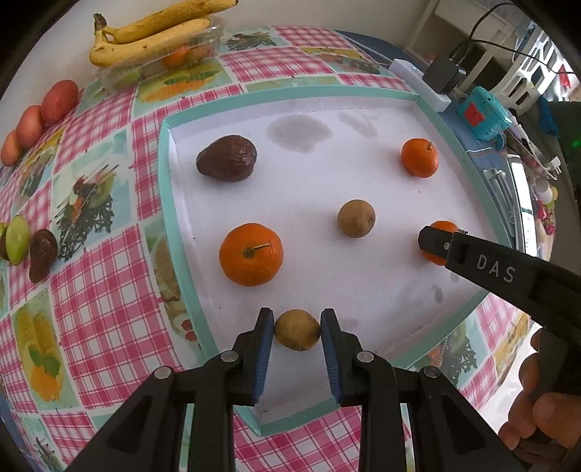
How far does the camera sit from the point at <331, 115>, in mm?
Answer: I'd say 191 millimeters.
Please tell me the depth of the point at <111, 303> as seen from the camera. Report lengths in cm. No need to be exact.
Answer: Approximately 12 centimeters.
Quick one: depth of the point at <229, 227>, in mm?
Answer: The depth is 147 millimeters.
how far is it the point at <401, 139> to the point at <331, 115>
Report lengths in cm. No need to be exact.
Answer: My estimate is 8 centimeters.
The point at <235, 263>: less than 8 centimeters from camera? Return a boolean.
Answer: False
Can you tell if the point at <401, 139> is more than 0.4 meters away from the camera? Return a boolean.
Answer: False
